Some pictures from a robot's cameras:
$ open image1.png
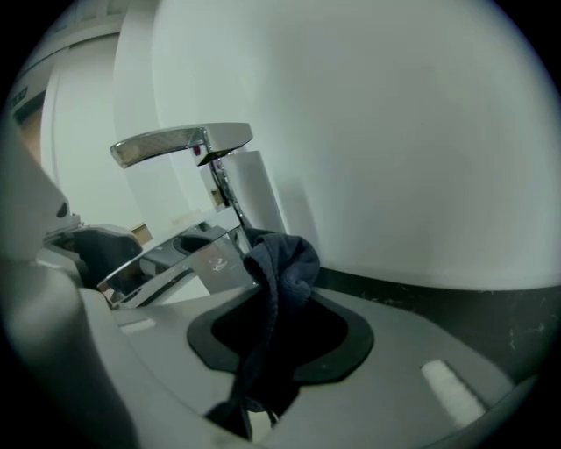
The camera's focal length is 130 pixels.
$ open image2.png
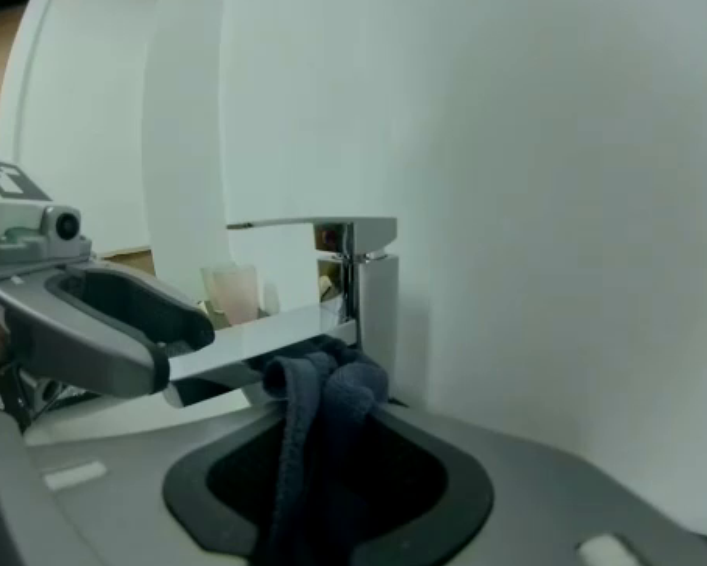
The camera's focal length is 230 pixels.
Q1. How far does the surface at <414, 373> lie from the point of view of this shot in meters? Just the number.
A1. 0.222

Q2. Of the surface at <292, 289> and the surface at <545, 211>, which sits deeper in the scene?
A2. surface at <292, 289>

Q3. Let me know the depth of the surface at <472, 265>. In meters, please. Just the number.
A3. 0.167

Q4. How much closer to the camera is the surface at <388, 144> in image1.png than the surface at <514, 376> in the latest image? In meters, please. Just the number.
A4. 0.072

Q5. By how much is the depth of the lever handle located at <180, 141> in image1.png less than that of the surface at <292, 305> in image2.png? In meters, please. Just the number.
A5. 0.308

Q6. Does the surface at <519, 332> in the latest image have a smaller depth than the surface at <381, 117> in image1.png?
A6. no

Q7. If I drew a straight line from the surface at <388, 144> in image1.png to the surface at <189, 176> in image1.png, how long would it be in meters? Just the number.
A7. 0.463

